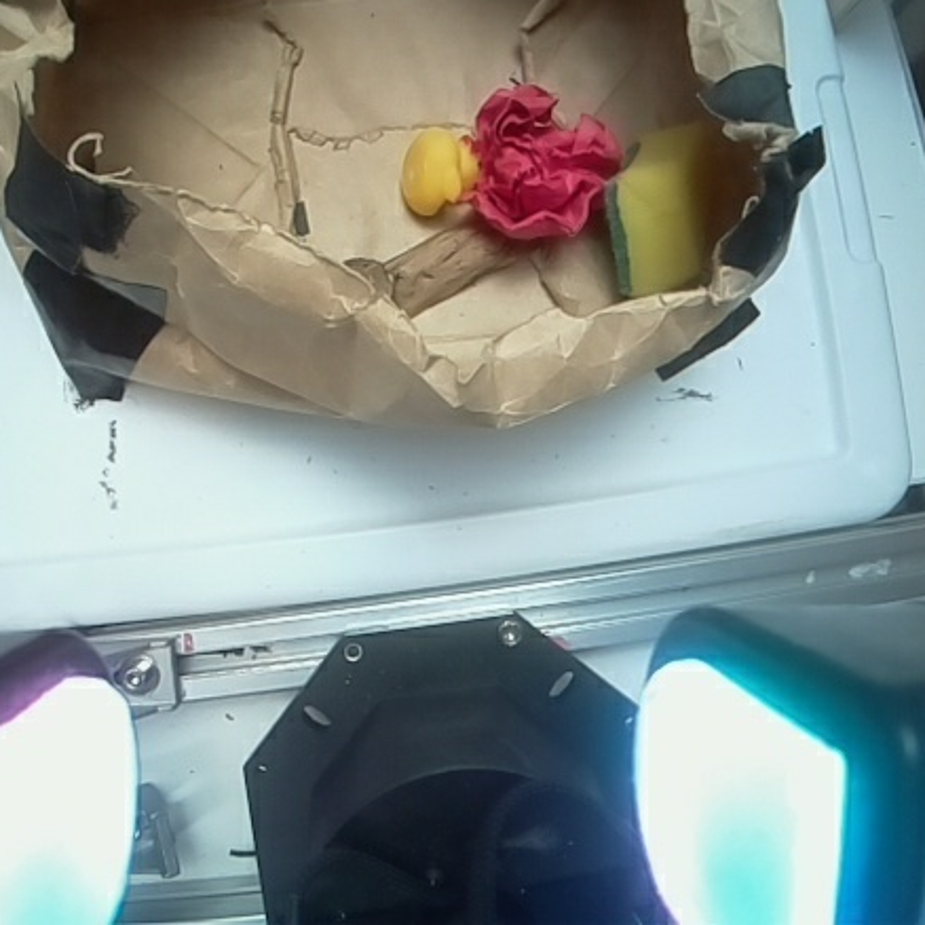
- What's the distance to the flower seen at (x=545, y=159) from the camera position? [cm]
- roughly 25.6 cm
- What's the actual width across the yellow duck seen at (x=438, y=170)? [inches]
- roughly 1.1 in
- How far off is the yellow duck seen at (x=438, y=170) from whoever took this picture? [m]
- roughly 0.271 m
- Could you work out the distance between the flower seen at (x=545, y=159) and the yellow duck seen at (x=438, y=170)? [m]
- roughly 0.041 m
